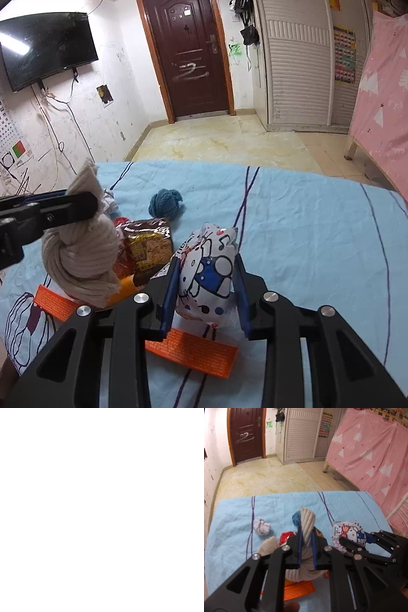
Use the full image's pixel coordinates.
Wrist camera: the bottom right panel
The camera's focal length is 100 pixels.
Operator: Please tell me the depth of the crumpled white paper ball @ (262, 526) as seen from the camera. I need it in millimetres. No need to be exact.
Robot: 182 mm.
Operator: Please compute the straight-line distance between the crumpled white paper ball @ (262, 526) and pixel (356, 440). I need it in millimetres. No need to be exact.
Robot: Close to 1641 mm.
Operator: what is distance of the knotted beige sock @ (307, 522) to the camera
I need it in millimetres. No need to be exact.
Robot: It's 102 mm away.
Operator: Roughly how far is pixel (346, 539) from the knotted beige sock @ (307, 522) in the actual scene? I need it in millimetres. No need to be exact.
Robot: approx 95 mm
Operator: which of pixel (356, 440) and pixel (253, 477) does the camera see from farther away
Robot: Looks like pixel (253, 477).
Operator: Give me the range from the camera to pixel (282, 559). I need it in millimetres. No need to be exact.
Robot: Maybe 66 mm.
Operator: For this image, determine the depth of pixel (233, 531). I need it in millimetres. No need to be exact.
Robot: The camera is 181 mm from pixel (233, 531).
